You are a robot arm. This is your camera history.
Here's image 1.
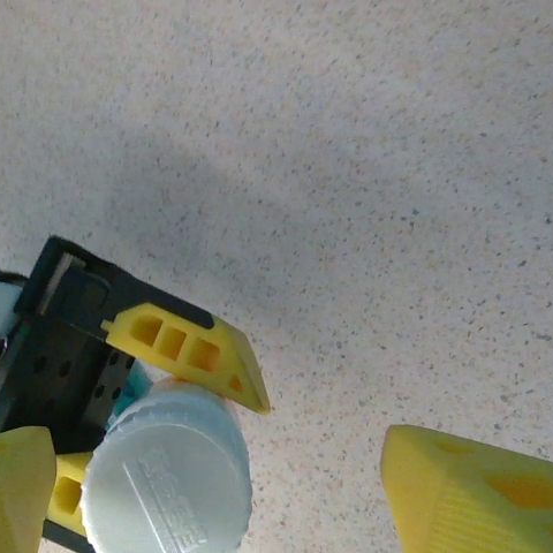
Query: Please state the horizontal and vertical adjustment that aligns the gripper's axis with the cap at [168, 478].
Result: 11 millimetres to the left and 17 millimetres down.
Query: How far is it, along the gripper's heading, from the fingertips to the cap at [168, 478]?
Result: About 7 millimetres along the axis.
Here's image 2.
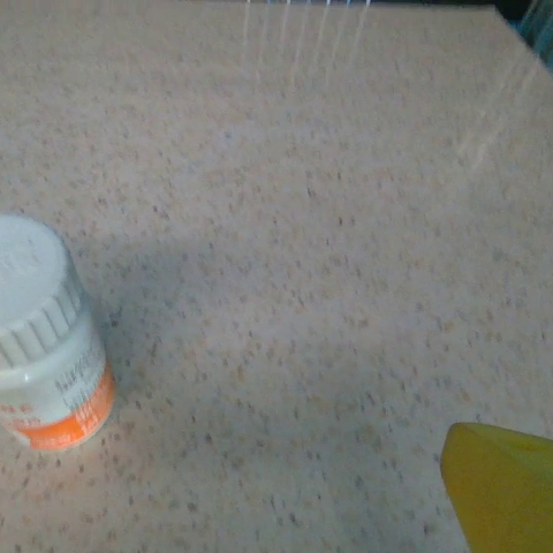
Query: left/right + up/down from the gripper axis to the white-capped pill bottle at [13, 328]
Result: 47 millimetres to the left and 16 millimetres up, roughly.
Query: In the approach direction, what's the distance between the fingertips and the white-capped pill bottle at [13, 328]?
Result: About 21 millimetres.
